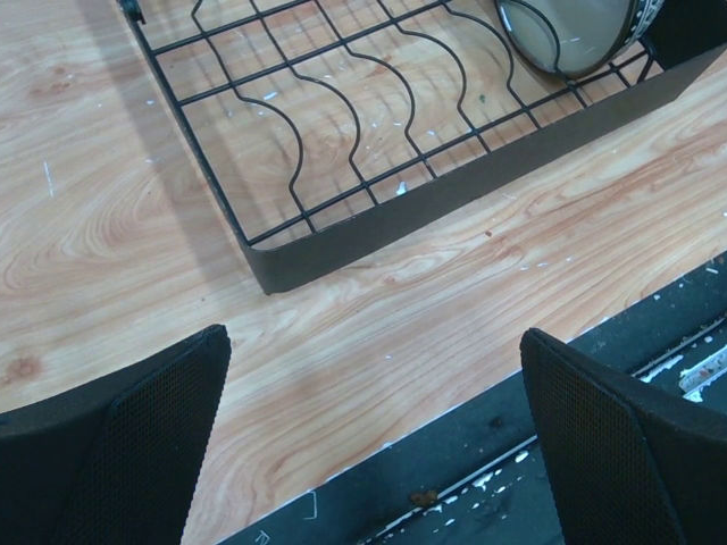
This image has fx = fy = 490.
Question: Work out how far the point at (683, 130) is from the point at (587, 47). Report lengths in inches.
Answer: 3.8 inches

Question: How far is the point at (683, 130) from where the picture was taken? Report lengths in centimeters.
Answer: 31.4 centimeters

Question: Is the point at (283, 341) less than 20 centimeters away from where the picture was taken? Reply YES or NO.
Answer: NO

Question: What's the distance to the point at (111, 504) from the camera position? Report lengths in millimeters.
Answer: 85 millimeters

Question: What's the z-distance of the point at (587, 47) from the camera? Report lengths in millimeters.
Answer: 274 millimeters

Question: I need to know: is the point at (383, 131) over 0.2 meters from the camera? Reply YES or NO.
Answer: YES

